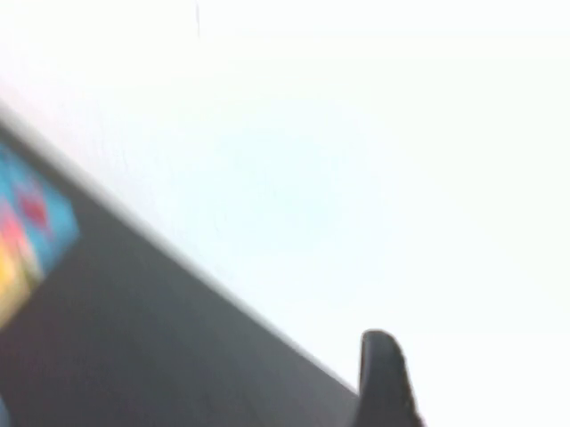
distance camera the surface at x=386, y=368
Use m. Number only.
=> 0.097
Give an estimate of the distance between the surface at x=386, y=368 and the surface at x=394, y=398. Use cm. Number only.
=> 0.9
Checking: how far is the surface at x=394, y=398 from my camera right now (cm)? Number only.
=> 8.7
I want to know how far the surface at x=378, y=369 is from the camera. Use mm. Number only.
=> 96
